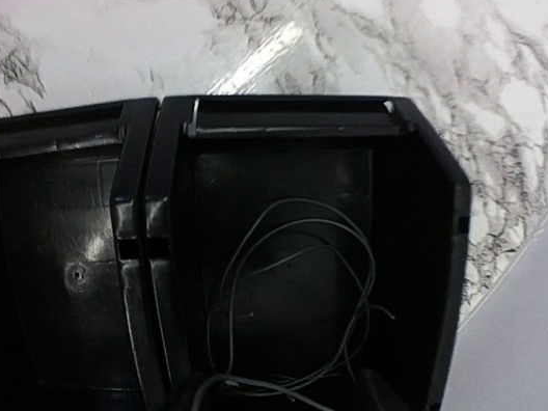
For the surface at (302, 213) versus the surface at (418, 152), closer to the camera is the surface at (418, 152).
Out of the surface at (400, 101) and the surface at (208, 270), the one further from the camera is the surface at (208, 270).
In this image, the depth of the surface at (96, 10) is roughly 164 millimeters.
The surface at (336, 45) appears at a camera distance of 186 millimeters.
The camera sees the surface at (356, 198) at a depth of 197 millimeters.
